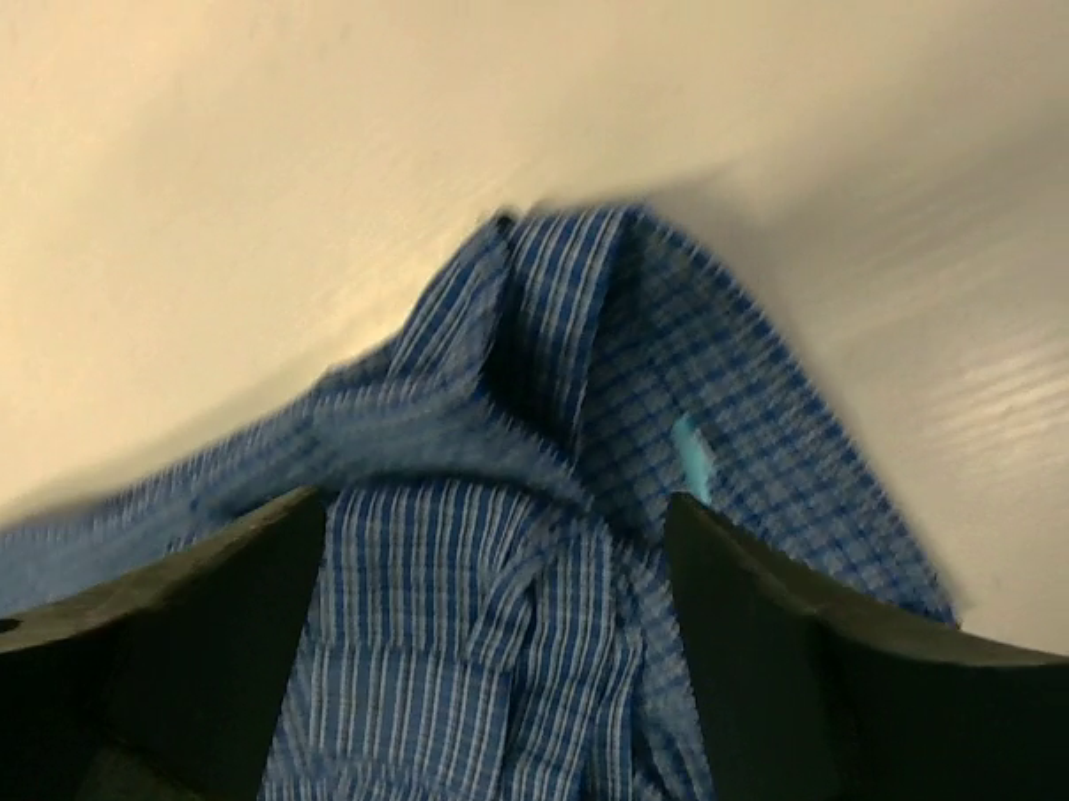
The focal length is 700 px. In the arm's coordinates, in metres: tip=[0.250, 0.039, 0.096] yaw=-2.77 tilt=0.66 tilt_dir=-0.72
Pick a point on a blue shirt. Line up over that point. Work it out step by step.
Blue shirt: at (489, 694)
Going straight down, the gripper lands at: (568, 427)
Offset right in the image ~ -0.022 m
Offset up in the image ~ -0.091 m
Image right, in the arm's axes = (cos(yaw), sin(yaw)) = (cos(-2.77), sin(-2.77)) = (-0.932, -0.363)
Image up, in the arm's axes = (-sin(yaw), cos(yaw)) = (0.363, -0.932)
Move = offset right * image right + offset up * image up = -0.022 * (-0.932, -0.363) + (-0.091) * (0.363, -0.932) = (-0.013, 0.093) m
New position = tip + move = (0.250, 0.039) + (-0.013, 0.093) = (0.237, 0.132) m
Length of the move = sqrt((-0.013)**2 + 0.093**2) = 0.094 m
Already lined up (within 0.02 m)? 0.094 >= 0.02, so no
